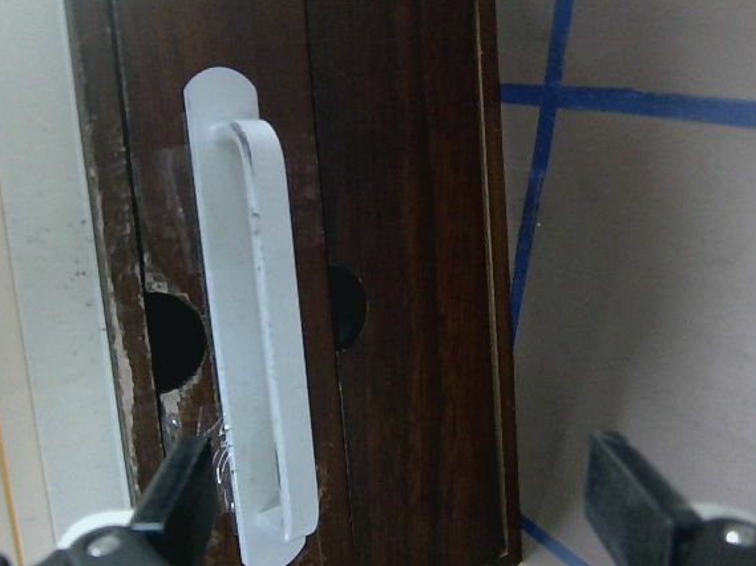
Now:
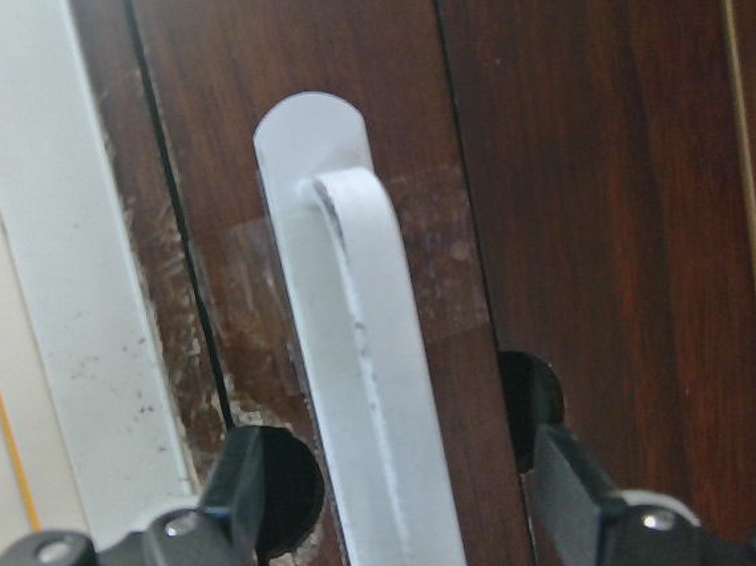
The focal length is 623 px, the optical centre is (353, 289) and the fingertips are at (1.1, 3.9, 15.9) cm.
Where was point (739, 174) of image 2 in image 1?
[480, 175]
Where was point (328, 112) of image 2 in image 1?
[235, 82]
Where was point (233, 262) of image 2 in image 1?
[159, 173]
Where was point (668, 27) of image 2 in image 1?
[444, 74]
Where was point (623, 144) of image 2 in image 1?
[413, 142]
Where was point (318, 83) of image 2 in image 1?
[229, 62]
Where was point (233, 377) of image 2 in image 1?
[150, 255]
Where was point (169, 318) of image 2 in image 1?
[110, 205]
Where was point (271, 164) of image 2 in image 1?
[195, 109]
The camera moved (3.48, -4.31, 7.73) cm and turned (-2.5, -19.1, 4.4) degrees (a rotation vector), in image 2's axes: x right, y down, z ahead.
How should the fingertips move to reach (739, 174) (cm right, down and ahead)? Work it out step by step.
Same point in image 1: (480, 175)
Lens distortion: small
Without the rotation = (480, 175) rotated by (2.5, 19.1, -4.4) degrees = (712, 109)
Parallax in y = 109 - 174 = -65 px
Pixels from centre = 109 - 289 = -180 px
Depth = (focal length * move down - pixels from centre * move ahead) / parallax = (623 * (-4.31) - (-180) * 7.73) / (-65) = (-2685.13 - (-1391.4)) / (-65) = -1293.73 / (-65) = 19.9 cm
Right of the camera = (x - centre x) * depth / focal length = (739 - 353) * 19.9 / 623 = 12.3 cm
Down from the camera = (y - centre y) * depth / focal length = (174 - 289) * 19.9 / 623 = -3.7 cm
Offset = (right, down, depth) - fingertips = (12.3, -3.7, 19.9) - (1.1, 3.9, 15.9) = (11.2, -7.6, 4.0) cm
Would closing now pinch that exact spot? no
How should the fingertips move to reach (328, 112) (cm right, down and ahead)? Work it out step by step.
Same point in image 1: (235, 82)
Lens distortion: small
Without the rotation = (235, 82) rotated by (2.5, 19.1, -4.4) degrees = (428, 55)
Parallax in x = 428 - 328 = 100 px
Pixels from centre = 428 - 353 = 75 px
Depth = (focal length * move right - pixels from centre * move ahead) / parallax = (623 * 3.48 - 75 * 7.73) / 100 = (2168.04 - 579.75) / 100 = 1588.29 / 100 = 15.9 cm
Right of the camera = (x - centre x) * depth / focal length = (328 - 353) * 15.9 / 623 = -0.6 cm
Down from the camera = (y - centre y) * depth / focal length = (112 - 289) * 15.9 / 623 = -4.5 cm
Offset = (right, down, depth) - fingertips = (-0.6, -4.5, 15.9) - (1.1, 3.9, 15.9) = (-1.7, -8.4, 0.0) cm
Would closing now pinch that exact spot? no
